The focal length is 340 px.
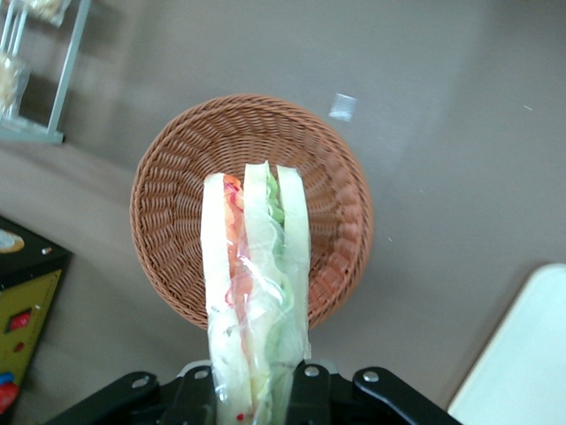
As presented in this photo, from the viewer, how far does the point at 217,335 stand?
0.414 feet

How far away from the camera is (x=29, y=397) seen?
54.7 centimetres

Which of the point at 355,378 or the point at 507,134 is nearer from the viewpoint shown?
the point at 355,378

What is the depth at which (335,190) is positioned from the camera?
1.402ft

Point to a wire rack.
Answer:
(40, 71)

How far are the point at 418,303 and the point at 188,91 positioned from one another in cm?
41.1

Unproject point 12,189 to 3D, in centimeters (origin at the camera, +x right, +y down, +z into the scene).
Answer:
(-40.1, -4.1, 50.1)

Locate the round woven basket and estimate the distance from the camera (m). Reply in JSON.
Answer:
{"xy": [176, 176], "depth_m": 0.448}

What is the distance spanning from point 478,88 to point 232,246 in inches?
15.69

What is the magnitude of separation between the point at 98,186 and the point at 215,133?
7.69 inches

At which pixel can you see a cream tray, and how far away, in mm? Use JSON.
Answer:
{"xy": [522, 363], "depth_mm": 439}

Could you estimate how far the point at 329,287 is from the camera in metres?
0.418

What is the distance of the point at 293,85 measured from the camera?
1.420 feet

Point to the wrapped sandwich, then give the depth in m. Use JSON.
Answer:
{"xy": [255, 302], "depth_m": 0.131}

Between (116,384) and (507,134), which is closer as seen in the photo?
(116,384)

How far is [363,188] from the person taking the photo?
38.2 centimetres

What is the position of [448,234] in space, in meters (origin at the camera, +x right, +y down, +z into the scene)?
(0.207, 0.021, 0.434)

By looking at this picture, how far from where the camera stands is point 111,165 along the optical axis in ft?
1.566

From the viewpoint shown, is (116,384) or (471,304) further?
(471,304)

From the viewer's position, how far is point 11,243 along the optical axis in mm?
452

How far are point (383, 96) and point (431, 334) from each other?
0.314 m
